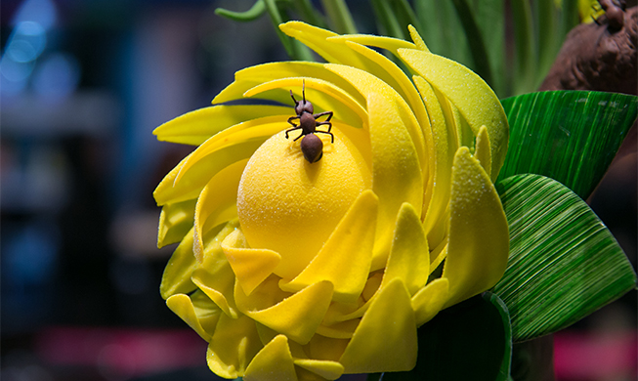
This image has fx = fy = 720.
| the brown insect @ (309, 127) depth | 0.317 m. |
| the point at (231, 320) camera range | 0.339 m. |
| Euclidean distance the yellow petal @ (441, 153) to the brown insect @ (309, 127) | 0.059 m. |
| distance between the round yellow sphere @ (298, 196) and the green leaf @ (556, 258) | 0.113 m. |
